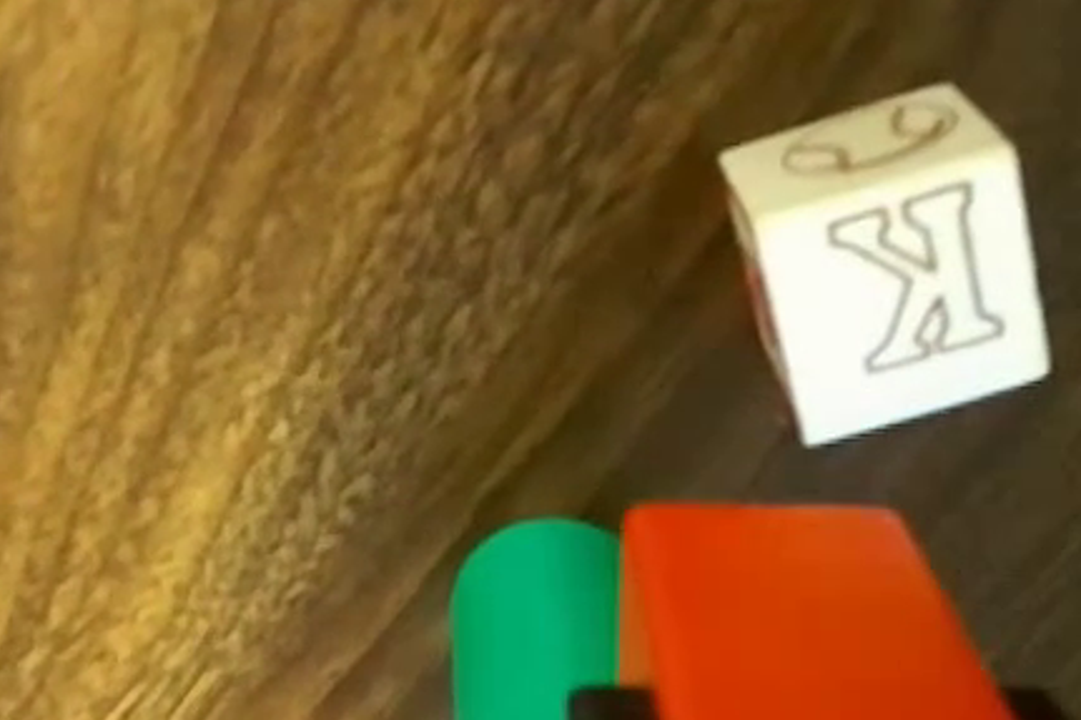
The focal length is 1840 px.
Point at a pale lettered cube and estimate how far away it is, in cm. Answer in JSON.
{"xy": [896, 272], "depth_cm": 21.2}
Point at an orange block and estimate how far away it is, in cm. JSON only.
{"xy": [851, 683], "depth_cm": 15.4}
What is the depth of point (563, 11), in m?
0.226
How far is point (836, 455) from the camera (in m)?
0.256
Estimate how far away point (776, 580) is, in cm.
17.2
